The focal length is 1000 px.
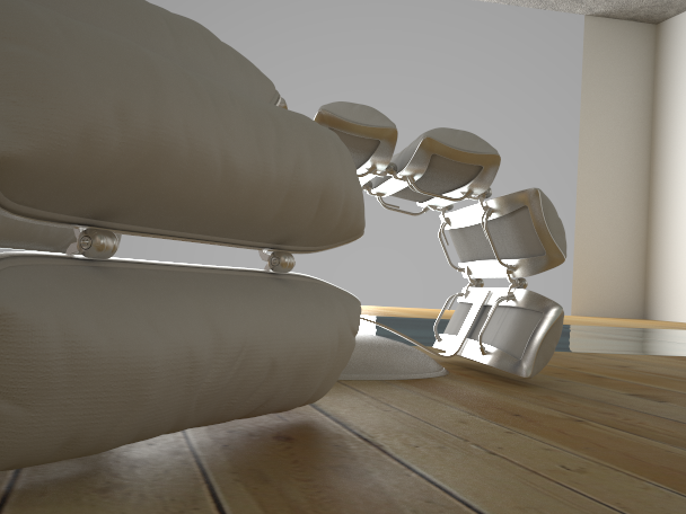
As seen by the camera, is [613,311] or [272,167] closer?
[272,167]

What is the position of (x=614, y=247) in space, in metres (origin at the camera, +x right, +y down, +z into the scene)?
(2.21, -0.08, 8.09)

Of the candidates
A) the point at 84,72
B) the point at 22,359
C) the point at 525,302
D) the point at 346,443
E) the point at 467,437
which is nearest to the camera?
the point at 22,359

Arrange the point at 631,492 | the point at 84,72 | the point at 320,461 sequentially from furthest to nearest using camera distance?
1. the point at 320,461
2. the point at 631,492
3. the point at 84,72

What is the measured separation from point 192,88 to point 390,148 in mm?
786

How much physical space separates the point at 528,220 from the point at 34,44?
1039 mm

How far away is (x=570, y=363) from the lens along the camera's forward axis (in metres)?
2.09

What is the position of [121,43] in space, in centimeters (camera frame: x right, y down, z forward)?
(-14, -14, 65)

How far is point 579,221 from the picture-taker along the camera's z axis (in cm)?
802

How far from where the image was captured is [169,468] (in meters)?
0.72

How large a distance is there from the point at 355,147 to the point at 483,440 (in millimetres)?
672

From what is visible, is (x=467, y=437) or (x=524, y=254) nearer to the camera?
(x=467, y=437)

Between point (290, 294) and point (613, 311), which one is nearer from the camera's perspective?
point (290, 294)

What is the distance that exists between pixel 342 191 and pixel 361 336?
2.38ft

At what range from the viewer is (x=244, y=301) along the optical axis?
81 centimetres

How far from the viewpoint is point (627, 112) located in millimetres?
8133

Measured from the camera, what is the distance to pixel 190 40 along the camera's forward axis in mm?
933

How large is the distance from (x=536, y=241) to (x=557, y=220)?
1.8 inches

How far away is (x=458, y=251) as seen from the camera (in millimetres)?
1951

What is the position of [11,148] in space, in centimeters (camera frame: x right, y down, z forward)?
(-18, -6, 55)

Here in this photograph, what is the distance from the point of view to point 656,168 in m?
8.09

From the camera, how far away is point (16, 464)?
0.60 m

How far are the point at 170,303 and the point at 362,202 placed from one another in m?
0.35
